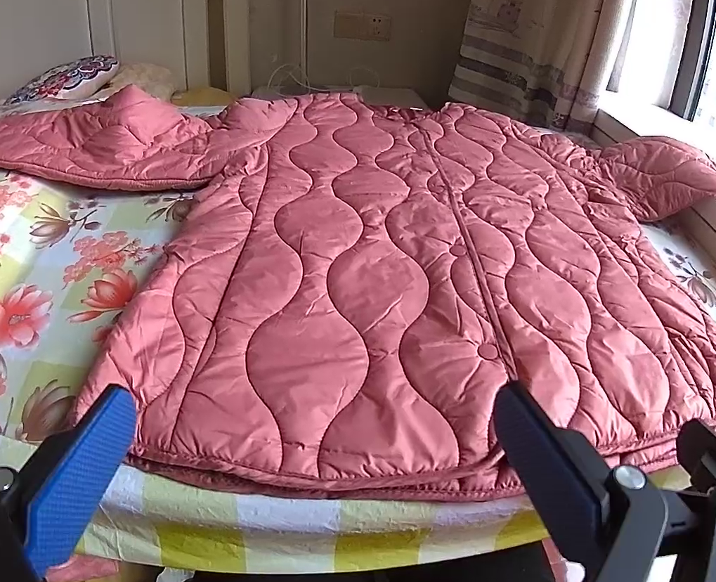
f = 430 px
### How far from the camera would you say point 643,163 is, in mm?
505

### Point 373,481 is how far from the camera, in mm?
224

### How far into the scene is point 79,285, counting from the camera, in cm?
33.0

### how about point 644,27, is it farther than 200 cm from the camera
nope

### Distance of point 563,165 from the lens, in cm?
53.3

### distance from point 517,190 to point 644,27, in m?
0.750

